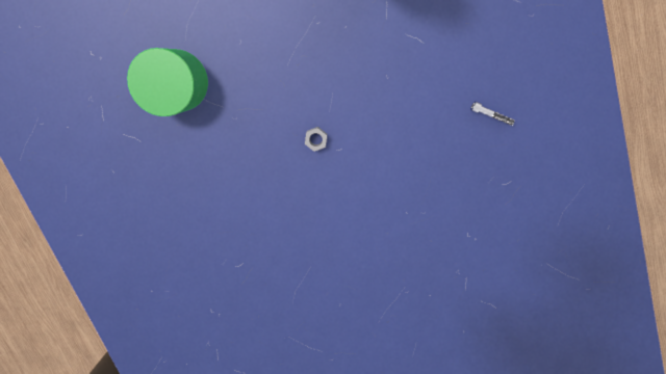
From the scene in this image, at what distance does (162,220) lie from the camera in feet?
1.48

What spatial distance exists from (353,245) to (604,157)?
0.833 ft

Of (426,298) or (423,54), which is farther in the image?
(426,298)

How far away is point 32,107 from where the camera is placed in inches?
16.68

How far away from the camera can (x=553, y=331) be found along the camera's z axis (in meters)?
0.48

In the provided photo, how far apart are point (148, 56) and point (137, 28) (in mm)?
54

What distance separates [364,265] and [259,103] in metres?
0.19

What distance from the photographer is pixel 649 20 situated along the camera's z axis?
3.633 feet

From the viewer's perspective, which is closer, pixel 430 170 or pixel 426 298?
pixel 430 170

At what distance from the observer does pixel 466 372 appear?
493mm

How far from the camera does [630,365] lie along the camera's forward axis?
485 mm

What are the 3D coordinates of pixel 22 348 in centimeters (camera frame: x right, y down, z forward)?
(-98.8, 51.5, 142.1)

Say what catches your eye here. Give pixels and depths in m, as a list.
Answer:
- bolt (491, 113): 0.407 m
- nut (315, 145): 0.420 m
- cylinder (167, 81): 0.373 m

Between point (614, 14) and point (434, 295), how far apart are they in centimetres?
102.4

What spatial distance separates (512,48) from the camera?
398 mm

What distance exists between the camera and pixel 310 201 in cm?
44.3

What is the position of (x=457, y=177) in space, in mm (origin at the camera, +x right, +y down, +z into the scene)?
(120, -10, 432)

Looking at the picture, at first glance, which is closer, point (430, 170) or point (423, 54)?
point (423, 54)
